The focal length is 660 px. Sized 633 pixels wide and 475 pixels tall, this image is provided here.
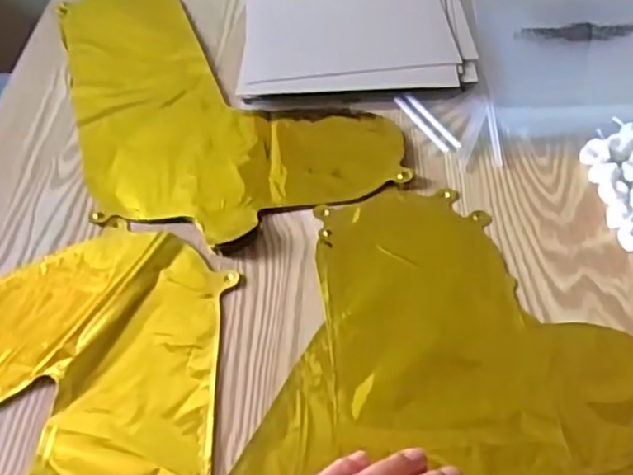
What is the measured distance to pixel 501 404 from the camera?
378 millimetres

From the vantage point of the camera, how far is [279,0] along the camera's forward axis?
27.20 inches

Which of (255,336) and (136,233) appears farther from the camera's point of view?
(136,233)

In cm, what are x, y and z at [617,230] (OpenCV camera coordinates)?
(21.1, -0.5, 45.7)

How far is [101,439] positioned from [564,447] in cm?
25.9

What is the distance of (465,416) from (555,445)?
0.050 meters

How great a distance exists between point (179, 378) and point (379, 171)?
221 millimetres

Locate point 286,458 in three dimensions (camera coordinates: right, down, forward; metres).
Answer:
(-0.016, 0.124, 0.373)

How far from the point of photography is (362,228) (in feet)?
1.587

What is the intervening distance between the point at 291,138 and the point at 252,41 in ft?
0.460

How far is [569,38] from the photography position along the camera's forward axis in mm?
628

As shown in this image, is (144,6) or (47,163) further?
(144,6)

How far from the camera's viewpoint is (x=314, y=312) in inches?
17.29

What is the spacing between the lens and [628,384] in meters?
0.378

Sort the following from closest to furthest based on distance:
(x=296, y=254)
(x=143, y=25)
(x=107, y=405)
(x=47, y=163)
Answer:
(x=107, y=405)
(x=296, y=254)
(x=47, y=163)
(x=143, y=25)

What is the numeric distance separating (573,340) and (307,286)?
6.90 inches

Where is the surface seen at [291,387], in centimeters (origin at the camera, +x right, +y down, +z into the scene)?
(-1.5, 9.1, 40.5)

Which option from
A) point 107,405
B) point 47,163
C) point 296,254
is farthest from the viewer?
point 47,163

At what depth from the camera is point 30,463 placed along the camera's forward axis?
38.4 cm

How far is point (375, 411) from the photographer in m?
0.386

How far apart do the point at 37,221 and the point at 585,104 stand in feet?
1.518

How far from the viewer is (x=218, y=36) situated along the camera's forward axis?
2.263 ft
